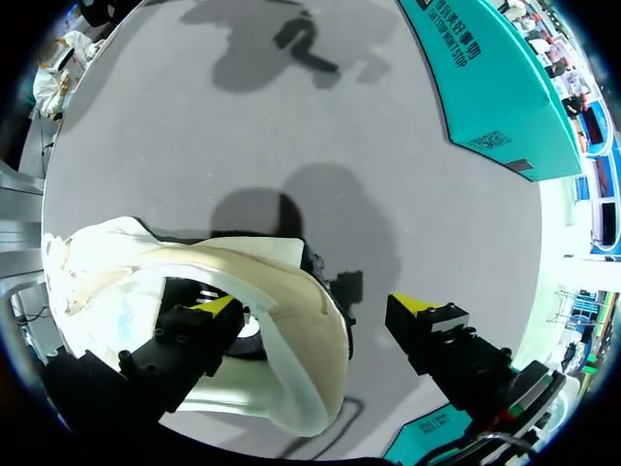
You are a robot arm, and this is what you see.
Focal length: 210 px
Pixel [343, 158] is how far from the dark grey tabletop at [195, 127]?
[A] 270 millimetres [B] 135 millimetres
=> [B] 135 millimetres
Hey, which is nearer the camera, pixel [324, 167] or pixel [485, 184]?
[A] pixel [485, 184] [B] pixel [324, 167]
=> [B] pixel [324, 167]
Is the dark grey tabletop at [195, 127] out past 300 millimetres from the camera?
[A] No [B] Yes
=> [A] No
What's the camera's distance to pixel [374, 227]?
[A] 169 millimetres [B] 289 millimetres [C] 495 millimetres [D] 848 millimetres
=> [A] 169 millimetres
At what distance from the camera does pixel [288, 191] appear?
[A] 237 millimetres [B] 159 millimetres
=> [B] 159 millimetres
For this image, is pixel [340, 153] less than 200 millimetres away from the camera?
[A] No [B] Yes
=> [B] Yes
